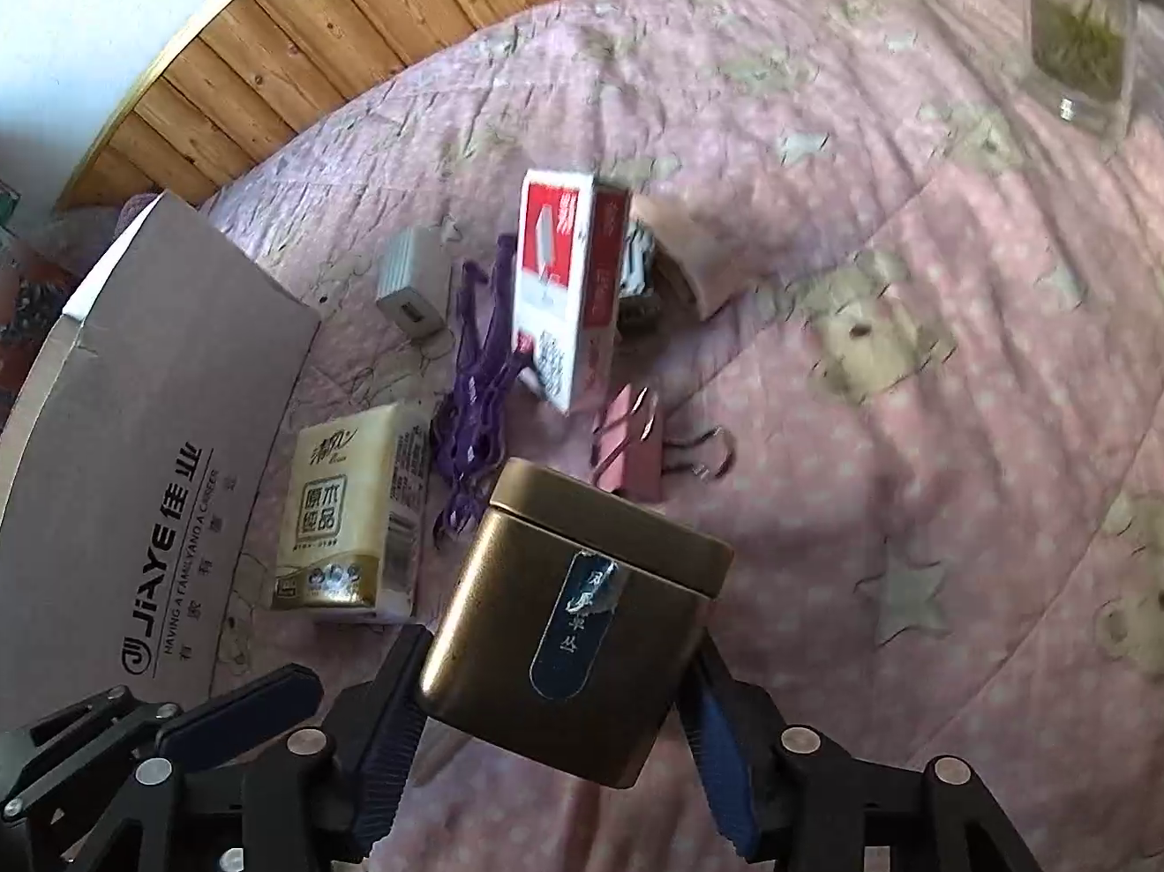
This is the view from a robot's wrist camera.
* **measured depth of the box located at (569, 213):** 13 centimetres.
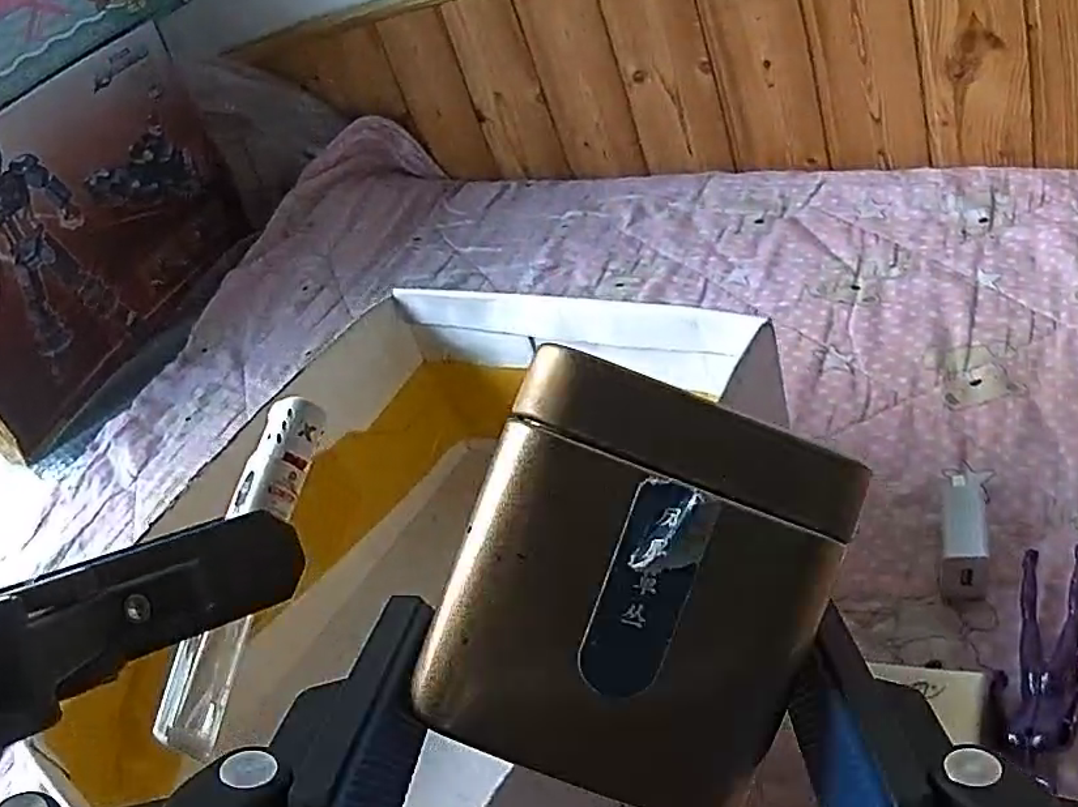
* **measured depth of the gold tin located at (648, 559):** 9 centimetres.
